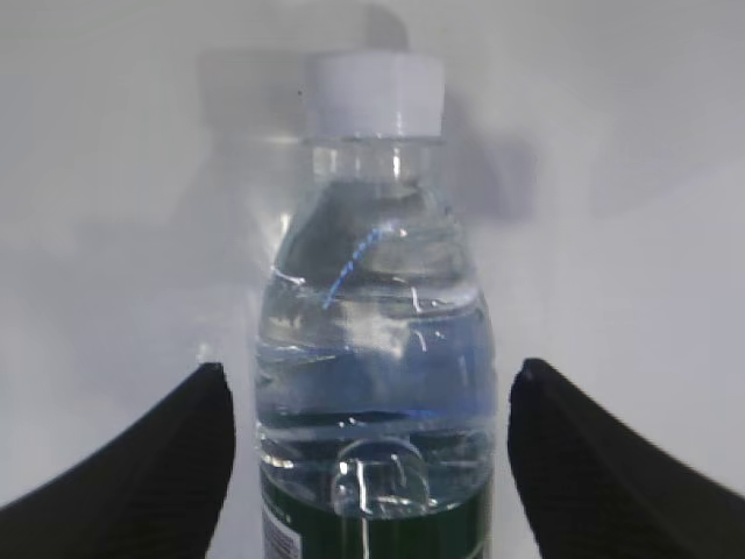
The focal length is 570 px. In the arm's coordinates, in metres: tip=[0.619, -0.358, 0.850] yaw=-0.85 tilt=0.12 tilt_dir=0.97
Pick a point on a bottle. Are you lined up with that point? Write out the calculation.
Bottle: pixel (387, 476)
Going straight down, the gripper lands at: (371, 309)
Offset right in the picture: about 0.004 m
Offset up in the picture: about -0.023 m
Picture right, in the arm's axes = (cos(yaw), sin(yaw)) = (cos(-0.85), sin(-0.85)) = (0.660, -0.751)
Picture up, in the arm's axes = (-sin(yaw), cos(yaw)) = (0.751, 0.660)
Move = offset right * picture right + offset up * picture up = 0.004 * (0.660, -0.751) + (-0.023) * (0.751, 0.660) = (-0.015, -0.018) m
Goal = tip + move = (0.619, -0.358) + (-0.015, -0.018) = (0.604, -0.376) m
Distance to move = sqrt((-0.015)^2 + (-0.018)^2) = 0.023 m
Lined up (within 0.02 m)? 0.023 >= 0.02, so no
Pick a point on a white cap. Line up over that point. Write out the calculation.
White cap: pixel (363, 93)
Going straight down, the gripper lands at: (371, 309)
Offset right in the picture: about -0.002 m
Offset up in the picture: about 0.057 m
Picture right, in the arm's axes = (cos(yaw), sin(yaw)) = (cos(-0.85), sin(-0.85)) = (0.660, -0.751)
Picture up, in the arm's axes = (-sin(yaw), cos(yaw)) = (0.751, 0.660)
Move = offset right * picture right + offset up * picture up = -0.002 * (0.660, -0.751) + 0.057 * (0.751, 0.660) = (0.041, 0.039) m
Goal = tip + move = (0.619, -0.358) + (0.041, 0.039) = (0.660, -0.319) m
Distance to move = sqrt(0.041^2 + 0.039^2) = 0.057 m
Lined up before moving (within 0.02 m)? 0.057 >= 0.02, so no
